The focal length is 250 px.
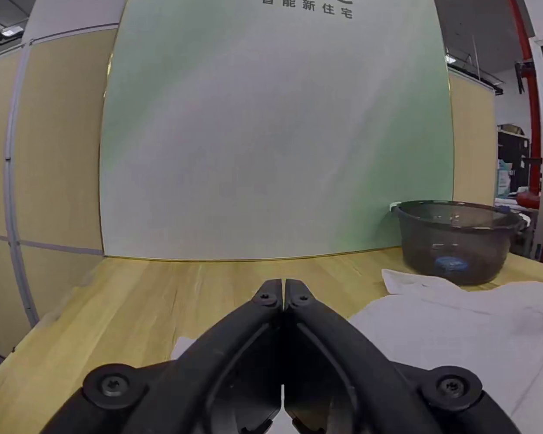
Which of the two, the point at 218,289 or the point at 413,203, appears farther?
the point at 413,203

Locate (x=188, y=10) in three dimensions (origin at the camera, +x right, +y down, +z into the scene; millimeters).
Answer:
(-246, -564, 497)

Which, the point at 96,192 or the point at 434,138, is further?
the point at 434,138

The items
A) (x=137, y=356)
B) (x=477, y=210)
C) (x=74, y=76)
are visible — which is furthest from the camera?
(x=477, y=210)

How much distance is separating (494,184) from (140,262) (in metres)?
1.44

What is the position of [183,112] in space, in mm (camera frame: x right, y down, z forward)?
(-224, -257, 559)

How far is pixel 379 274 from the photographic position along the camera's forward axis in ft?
1.85

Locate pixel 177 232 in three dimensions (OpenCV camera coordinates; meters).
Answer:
(-0.241, 0.045, 0.614)

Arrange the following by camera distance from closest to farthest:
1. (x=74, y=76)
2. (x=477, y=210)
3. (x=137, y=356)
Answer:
(x=137, y=356) < (x=74, y=76) < (x=477, y=210)

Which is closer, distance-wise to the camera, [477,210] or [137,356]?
[137,356]

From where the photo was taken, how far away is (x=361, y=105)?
63.2cm

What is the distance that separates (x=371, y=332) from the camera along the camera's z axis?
0.32m

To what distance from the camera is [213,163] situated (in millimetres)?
597

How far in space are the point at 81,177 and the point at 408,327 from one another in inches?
31.42

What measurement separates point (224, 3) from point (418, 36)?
687mm

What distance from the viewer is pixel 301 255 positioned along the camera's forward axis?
2.245 ft

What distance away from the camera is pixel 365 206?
0.69 meters

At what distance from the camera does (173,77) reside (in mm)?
534

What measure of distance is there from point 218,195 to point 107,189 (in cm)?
30.4

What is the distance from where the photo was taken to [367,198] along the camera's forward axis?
0.69 m

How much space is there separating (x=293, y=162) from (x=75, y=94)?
657 mm

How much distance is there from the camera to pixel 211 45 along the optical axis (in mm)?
533

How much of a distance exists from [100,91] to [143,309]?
1.830 ft
